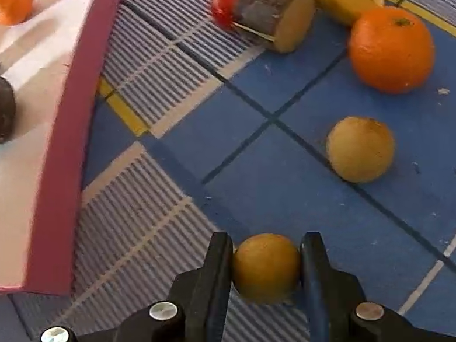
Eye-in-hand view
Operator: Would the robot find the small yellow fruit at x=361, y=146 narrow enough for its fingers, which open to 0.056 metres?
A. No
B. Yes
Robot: B
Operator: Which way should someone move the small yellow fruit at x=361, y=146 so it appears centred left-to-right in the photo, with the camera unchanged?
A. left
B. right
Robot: A
